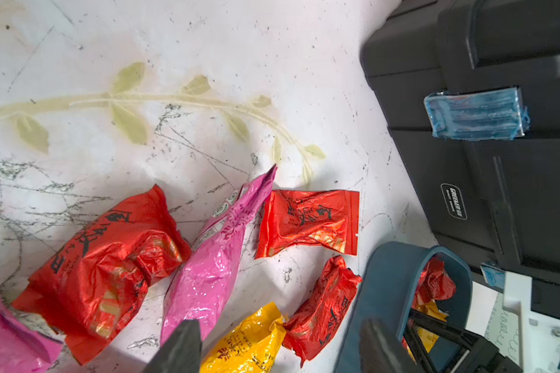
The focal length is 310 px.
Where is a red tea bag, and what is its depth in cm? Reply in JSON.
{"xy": [311, 218], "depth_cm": 27.4}
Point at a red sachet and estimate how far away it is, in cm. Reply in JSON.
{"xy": [311, 327], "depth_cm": 26.8}
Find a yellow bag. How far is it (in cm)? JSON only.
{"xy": [236, 365], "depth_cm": 22.4}
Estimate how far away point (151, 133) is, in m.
0.205
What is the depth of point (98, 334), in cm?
15.5
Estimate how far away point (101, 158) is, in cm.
18.8
